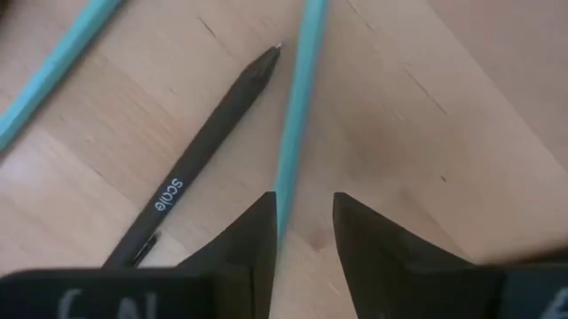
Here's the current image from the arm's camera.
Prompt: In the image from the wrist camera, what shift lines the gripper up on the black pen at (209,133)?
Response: Left by 3.9 cm, up by 2.6 cm

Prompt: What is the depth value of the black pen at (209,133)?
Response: 11.1 cm

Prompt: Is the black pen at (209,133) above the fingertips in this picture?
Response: Yes

